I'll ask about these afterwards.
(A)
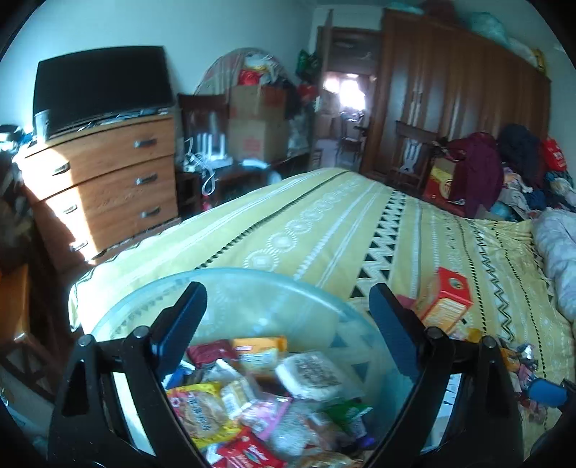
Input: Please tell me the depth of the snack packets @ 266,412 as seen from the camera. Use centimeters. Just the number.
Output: 16.0
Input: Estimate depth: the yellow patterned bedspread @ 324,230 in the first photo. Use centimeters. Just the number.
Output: 64.4
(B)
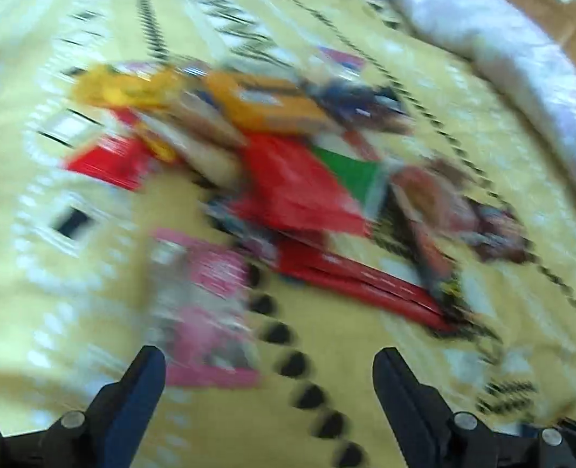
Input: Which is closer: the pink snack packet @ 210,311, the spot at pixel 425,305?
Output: pink snack packet @ 210,311
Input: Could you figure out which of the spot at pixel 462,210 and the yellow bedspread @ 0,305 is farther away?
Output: spot at pixel 462,210
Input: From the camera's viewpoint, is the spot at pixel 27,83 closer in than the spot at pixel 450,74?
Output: yes
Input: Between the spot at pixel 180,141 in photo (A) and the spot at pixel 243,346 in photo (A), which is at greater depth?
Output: spot at pixel 180,141 in photo (A)
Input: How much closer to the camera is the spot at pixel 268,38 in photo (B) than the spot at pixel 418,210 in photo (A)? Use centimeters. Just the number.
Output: 52.6
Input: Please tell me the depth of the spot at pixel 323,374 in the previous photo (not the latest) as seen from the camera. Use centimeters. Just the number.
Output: 21.3
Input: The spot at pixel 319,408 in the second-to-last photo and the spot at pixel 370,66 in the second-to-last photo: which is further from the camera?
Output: spot at pixel 370,66 in the second-to-last photo
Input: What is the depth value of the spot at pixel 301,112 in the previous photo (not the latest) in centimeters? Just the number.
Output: 197.3
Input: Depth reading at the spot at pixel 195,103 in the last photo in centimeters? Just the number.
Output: 18.9
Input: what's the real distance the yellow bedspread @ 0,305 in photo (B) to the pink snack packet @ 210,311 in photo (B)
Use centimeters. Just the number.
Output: 11.1
